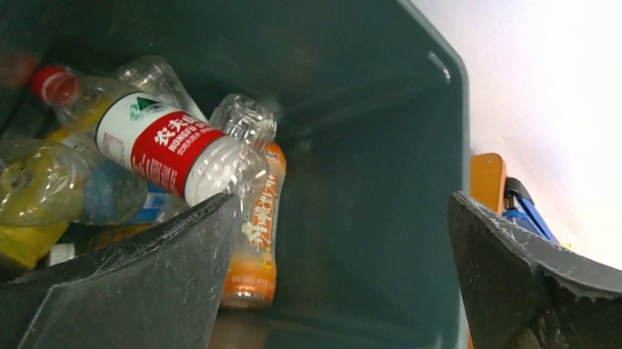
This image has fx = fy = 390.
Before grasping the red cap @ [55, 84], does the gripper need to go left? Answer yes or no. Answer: yes
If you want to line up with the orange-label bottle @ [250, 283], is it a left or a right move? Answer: left
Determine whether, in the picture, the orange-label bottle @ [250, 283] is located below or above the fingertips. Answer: below
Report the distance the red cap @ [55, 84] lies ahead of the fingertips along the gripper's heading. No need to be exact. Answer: roughly 20 centimetres
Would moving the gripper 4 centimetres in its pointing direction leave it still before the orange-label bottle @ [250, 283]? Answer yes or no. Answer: yes
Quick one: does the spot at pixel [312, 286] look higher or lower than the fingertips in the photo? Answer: lower
